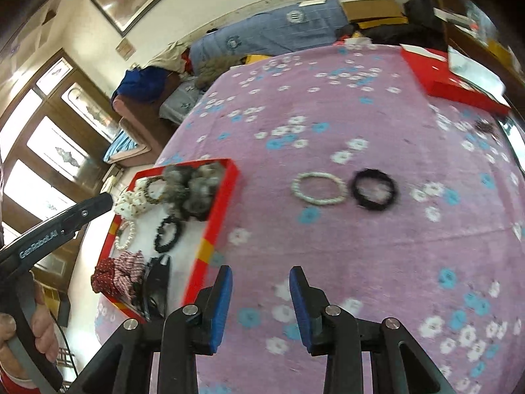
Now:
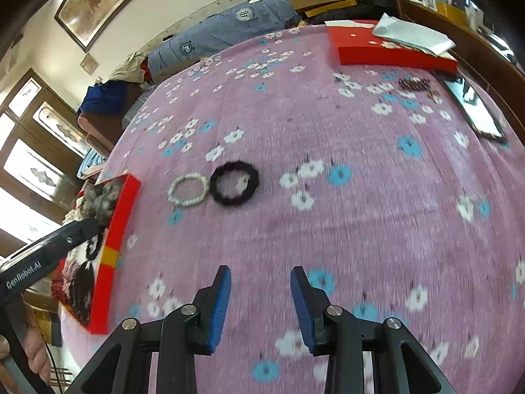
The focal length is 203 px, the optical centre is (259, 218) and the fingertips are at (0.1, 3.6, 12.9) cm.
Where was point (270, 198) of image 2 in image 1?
[408, 209]
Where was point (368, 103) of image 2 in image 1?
[458, 139]
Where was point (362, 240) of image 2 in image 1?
[470, 248]
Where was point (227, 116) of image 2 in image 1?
[341, 121]
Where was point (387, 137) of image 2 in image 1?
[475, 171]
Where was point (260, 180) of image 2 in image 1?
[396, 192]
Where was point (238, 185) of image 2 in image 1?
[377, 192]
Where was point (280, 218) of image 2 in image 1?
[419, 227]
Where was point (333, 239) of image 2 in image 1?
[454, 247]
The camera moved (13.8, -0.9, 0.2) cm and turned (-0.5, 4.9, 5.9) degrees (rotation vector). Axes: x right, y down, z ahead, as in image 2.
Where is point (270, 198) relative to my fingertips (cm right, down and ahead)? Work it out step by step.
Same point in image 1: (408, 209)
Lens distortion: too large to triangulate
Depth by eye: about 19.1 cm
Right of the camera = (x - centre x) * depth / focal length = (270 - 259) * 19.1 / 203 = 1.0 cm
Down from the camera = (y - centre y) * depth / focal length = (198 - 218) * 19.1 / 203 = -1.9 cm
Offset = (right, down, depth) - fingertips = (1.0, -1.9, 19.1) - (0.1, 3.6, 12.9) = (0.9, -5.5, 6.2) cm
Between the fingers? no
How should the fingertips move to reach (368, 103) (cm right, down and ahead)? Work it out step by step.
Same point in image 1: (458, 139)
Lens distortion: too large to triangulate
Depth by eye: about 19.5 cm
Right of the camera: about 13.4 cm
Down from the camera: about -14.2 cm
Offset = (right, down, depth) - fingertips = (13.4, -14.2, 19.5) - (0.1, 3.6, 12.9) = (13.3, -17.8, 6.6) cm
Between the fingers? no
